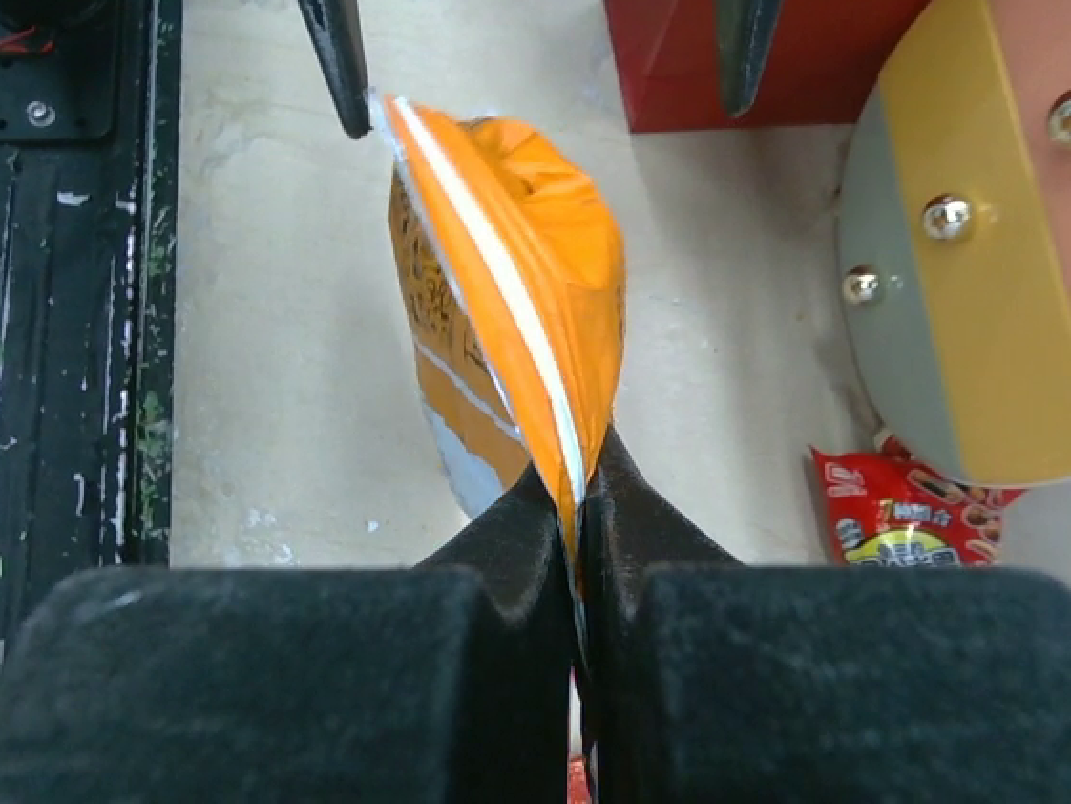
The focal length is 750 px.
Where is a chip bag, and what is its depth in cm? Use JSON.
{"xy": [508, 245], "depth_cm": 10.9}
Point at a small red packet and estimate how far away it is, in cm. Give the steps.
Position in the image: (900, 516)
Edges: (827, 506), (1005, 506)
Size in pixels = 1005 - 827 = 178 px
Real size ≈ 8.5 cm
Depth = focal length × real size / size in pixels = 750 × 8.5 / 178 = 35.8 cm
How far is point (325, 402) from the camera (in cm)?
39.9
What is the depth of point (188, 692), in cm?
3.1
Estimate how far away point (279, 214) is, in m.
0.427
